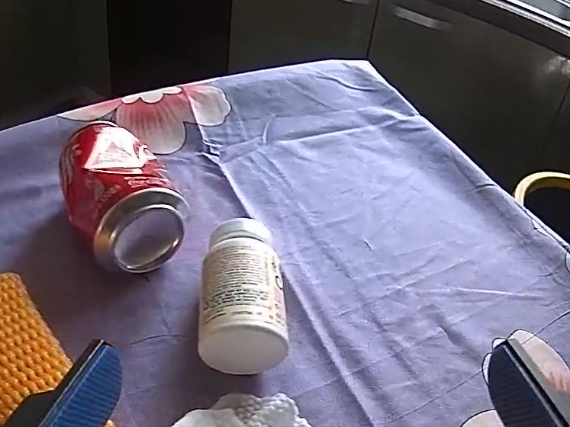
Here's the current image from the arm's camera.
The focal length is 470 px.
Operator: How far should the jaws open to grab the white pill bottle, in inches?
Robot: 1.7 in
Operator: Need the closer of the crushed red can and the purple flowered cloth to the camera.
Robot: the crushed red can
